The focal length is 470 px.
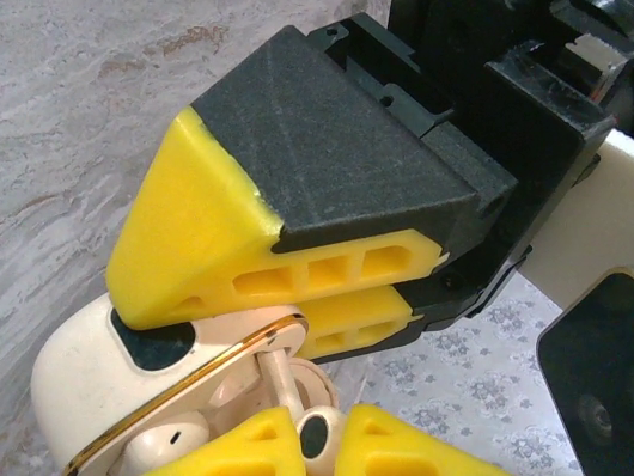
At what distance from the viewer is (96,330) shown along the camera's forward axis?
87mm

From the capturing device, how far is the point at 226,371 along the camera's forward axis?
86 millimetres

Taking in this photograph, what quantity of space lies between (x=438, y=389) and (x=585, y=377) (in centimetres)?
60.9

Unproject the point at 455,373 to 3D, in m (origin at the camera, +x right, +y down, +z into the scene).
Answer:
(0.199, 0.196, 0.664)

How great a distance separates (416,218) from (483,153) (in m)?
0.023

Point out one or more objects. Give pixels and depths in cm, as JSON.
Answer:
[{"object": "tiny pale whitish earbud", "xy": [315, 431], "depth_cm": 8.3}]

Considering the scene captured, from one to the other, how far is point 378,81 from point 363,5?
1.649ft

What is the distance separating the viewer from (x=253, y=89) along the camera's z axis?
93mm

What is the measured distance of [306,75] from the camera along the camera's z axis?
0.095m

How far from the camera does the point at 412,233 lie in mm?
83

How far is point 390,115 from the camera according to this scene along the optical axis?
91 mm

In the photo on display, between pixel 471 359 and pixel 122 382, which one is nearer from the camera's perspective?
pixel 122 382

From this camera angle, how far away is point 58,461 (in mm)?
79

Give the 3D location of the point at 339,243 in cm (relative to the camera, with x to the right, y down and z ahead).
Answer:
(0.4, 0.1, 8.0)

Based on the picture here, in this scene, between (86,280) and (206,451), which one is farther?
(86,280)

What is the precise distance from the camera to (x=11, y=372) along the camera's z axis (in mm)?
249

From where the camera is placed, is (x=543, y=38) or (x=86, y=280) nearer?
(x=543, y=38)

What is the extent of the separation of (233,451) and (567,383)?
71 millimetres
